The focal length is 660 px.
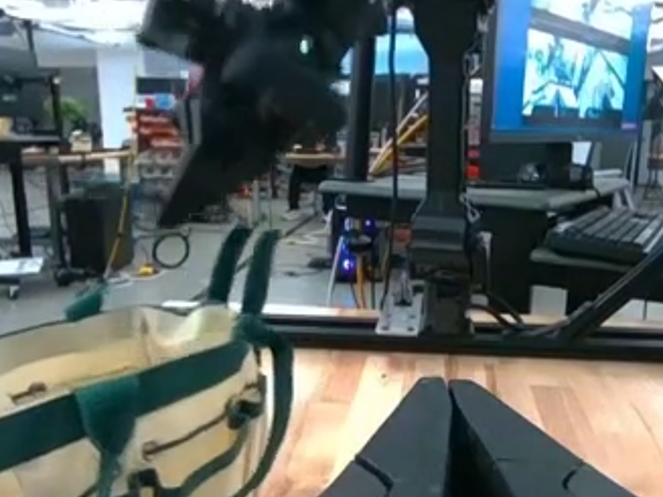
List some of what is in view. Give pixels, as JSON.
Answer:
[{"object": "keyboard", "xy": [615, 228]}]

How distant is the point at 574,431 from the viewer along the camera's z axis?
53.3 centimetres

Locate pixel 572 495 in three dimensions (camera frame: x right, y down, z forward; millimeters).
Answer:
(24, 25, 63)

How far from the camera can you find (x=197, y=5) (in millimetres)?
373

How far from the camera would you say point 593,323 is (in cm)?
72.1

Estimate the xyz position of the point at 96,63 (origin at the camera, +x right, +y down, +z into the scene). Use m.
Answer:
(-1.553, -1.221, 4.604)

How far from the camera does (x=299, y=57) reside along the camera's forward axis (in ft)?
1.270

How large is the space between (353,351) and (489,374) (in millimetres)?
146

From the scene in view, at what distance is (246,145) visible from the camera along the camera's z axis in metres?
0.394

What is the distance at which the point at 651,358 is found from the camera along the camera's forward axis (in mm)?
686

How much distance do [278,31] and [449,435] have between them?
1.106ft

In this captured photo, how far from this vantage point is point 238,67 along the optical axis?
37.9 centimetres

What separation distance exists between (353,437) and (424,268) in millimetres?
255

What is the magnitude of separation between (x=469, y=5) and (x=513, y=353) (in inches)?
14.29

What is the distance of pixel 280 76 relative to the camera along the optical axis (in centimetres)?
38.4
